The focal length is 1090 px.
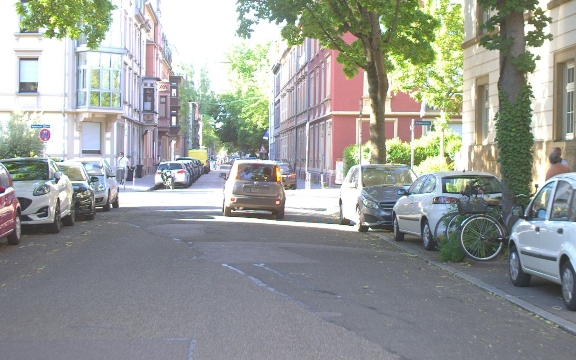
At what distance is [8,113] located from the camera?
60.3 meters

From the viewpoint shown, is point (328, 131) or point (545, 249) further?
point (328, 131)

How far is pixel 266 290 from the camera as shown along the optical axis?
41.2 feet

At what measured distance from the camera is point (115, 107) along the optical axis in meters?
59.9

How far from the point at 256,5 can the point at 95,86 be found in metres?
28.8

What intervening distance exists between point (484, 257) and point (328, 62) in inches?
2041

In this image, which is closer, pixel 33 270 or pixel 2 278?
pixel 2 278

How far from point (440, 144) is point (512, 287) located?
4015 cm

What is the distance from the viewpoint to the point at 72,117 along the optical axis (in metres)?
60.0

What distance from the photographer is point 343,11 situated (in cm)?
3177

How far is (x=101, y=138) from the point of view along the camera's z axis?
200ft

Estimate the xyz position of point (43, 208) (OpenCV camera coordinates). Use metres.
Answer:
(-4.73, 0.54, 21.02)

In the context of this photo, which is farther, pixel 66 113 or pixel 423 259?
pixel 66 113

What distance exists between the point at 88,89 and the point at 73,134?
8.56ft

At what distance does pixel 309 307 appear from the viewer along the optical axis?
36.8ft

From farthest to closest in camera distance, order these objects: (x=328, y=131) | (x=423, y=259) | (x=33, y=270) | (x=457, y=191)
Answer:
(x=328, y=131) → (x=457, y=191) → (x=423, y=259) → (x=33, y=270)

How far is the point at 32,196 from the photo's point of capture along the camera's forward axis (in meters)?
21.0

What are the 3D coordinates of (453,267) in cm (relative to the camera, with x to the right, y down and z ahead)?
(255, 134, 1679)

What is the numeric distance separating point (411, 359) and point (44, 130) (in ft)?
152

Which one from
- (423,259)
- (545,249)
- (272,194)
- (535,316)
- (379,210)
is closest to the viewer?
(535,316)

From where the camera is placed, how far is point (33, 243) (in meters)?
19.0

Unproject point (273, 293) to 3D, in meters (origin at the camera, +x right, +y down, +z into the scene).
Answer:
(-0.16, 1.28, 12.31)

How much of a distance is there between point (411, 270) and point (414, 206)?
5.59 meters
